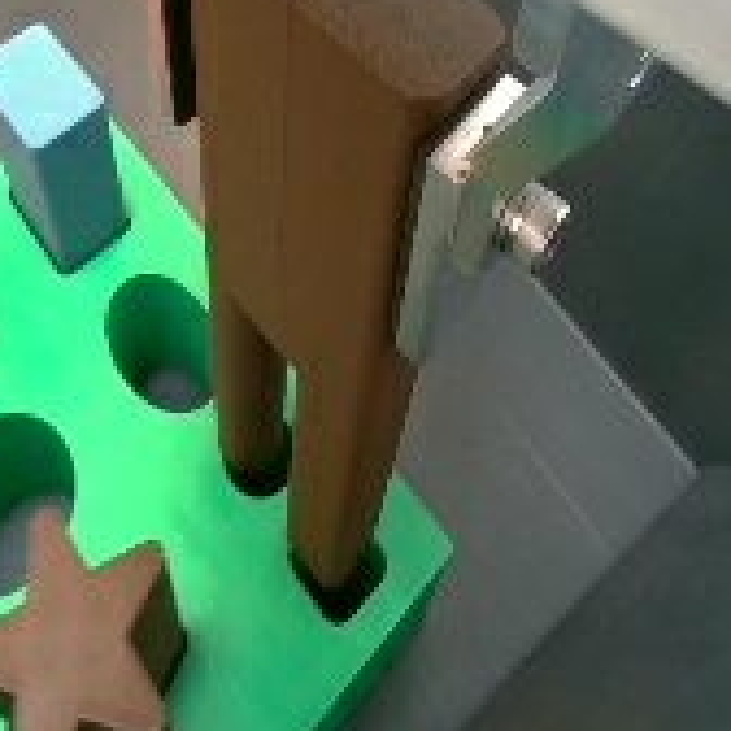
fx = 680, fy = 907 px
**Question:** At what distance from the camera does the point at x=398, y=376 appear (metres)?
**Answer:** 0.159 m

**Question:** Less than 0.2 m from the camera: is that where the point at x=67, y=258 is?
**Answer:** nope

